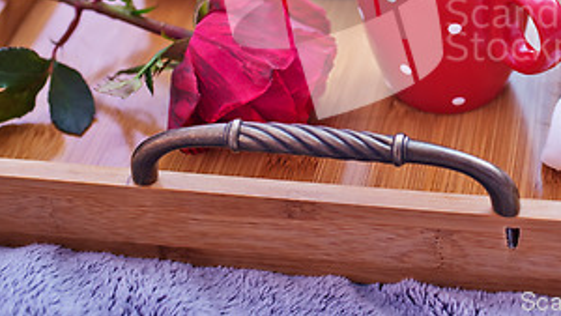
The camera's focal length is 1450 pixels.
A string stretched from the red rose at x=255, y=55 to the mug handle at x=541, y=19 would measure 11 cm.
The estimate for the length of the metal tray handle at x=324, y=146 is 13 cm.
